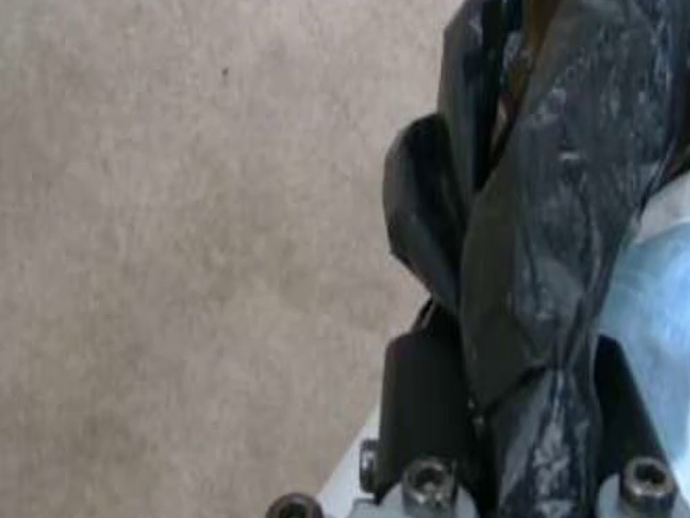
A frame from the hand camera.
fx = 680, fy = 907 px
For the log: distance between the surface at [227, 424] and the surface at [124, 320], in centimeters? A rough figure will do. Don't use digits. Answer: nine centimetres
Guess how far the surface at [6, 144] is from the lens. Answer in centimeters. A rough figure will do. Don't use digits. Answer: fifty-five centimetres
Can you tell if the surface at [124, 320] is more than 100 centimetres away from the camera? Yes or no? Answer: no
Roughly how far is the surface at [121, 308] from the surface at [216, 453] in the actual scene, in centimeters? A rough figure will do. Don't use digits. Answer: eleven centimetres
